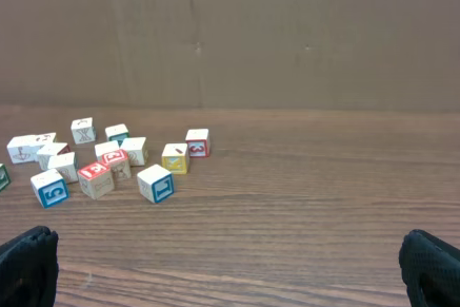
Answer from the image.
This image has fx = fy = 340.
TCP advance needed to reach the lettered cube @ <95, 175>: 0.27m
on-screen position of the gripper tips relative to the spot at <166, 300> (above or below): above
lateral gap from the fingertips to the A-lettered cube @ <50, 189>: left 0.22m
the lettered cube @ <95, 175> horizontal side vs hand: left
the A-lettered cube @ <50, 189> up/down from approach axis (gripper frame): down 0.17m
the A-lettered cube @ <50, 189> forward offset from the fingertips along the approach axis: 0.26m
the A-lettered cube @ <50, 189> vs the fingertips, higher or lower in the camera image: higher
